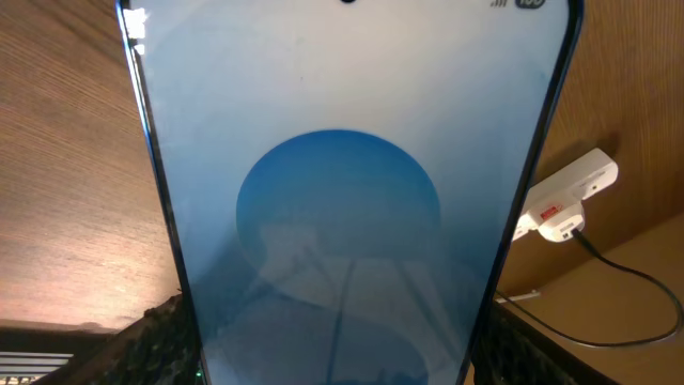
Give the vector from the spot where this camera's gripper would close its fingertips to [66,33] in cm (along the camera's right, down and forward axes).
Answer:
(-13.7, -11.4, 7.7)

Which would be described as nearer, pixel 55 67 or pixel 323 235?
pixel 323 235

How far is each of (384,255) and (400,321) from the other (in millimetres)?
21

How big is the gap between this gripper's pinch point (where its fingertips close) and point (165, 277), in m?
0.307

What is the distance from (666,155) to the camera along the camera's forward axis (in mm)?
450

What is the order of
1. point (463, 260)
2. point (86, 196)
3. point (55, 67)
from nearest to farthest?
point (463, 260) → point (55, 67) → point (86, 196)

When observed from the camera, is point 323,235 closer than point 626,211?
Yes

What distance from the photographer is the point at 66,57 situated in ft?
0.588

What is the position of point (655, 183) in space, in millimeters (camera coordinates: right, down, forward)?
(459, -15, 503)

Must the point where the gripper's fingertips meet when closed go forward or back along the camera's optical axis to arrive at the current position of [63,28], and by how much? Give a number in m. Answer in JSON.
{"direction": "forward", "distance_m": 0.075}

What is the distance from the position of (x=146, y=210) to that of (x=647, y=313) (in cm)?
79.0

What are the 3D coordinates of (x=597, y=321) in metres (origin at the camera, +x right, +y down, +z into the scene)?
(0.475, 0.238, 0.639)

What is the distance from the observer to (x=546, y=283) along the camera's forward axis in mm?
715

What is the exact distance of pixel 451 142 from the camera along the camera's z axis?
6.7cm

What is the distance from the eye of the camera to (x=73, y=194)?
0.242m

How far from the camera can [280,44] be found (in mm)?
60

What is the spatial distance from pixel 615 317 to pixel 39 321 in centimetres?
85.4

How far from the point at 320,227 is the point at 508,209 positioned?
0.040m

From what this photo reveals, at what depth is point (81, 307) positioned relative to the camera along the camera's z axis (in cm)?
34.1

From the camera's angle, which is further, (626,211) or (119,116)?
(626,211)

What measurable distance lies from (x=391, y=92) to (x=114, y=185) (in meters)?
0.251

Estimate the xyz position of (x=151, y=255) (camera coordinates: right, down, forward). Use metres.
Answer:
(-0.174, 0.056, 0.313)

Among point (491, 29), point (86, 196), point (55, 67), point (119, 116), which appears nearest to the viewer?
point (491, 29)

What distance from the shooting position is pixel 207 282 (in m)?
0.082

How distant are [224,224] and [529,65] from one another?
6.6 cm

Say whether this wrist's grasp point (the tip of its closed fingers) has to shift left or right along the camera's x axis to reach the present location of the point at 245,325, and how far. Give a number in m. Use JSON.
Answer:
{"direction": "left", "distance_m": 0.024}

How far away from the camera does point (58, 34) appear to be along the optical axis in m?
0.171
